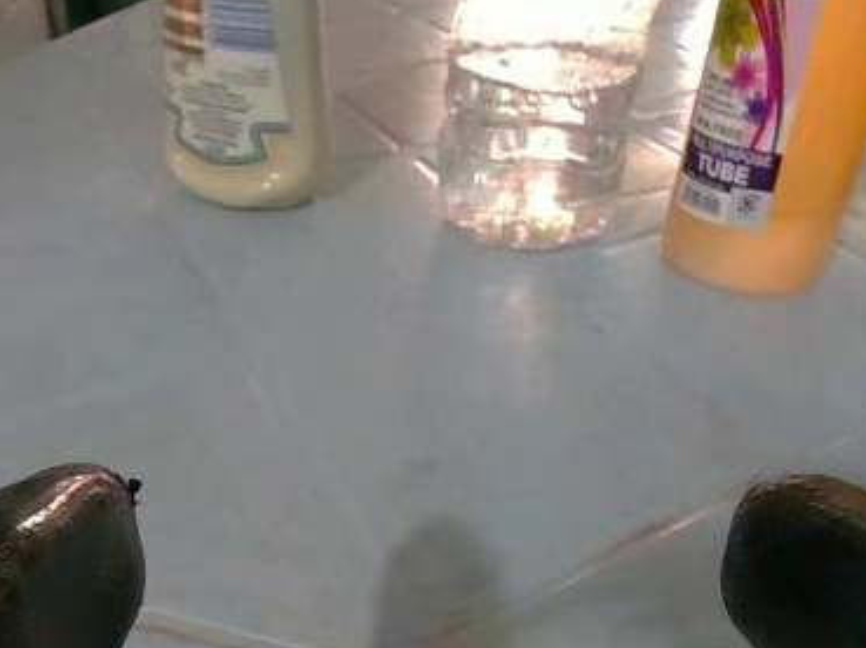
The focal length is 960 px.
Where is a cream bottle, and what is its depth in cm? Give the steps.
Pixel: (245, 83)
Edges: (165, 56), (320, 53)
Apparent span = sqrt((320 - 165)^2 + (56 - 53)^2) = 155 px
Real span ≈ 5.2 cm
Depth = focal length * real span / apparent span = 960 * 5.2 / 155 = 32.2 cm
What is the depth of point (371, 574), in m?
0.204
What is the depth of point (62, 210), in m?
0.345
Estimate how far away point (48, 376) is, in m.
0.259
